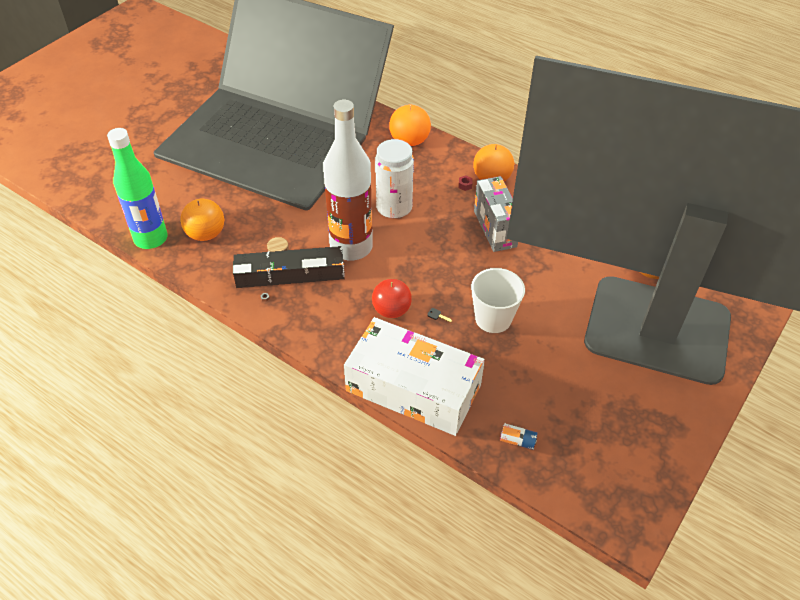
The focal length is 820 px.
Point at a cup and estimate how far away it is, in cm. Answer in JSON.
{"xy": [496, 294], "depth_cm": 135.2}
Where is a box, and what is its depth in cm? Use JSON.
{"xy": [414, 375], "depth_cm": 119.5}
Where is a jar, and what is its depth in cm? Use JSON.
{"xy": [394, 178], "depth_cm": 142.1}
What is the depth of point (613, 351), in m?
1.300
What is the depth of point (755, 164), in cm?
105.1
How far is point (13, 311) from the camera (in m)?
2.128
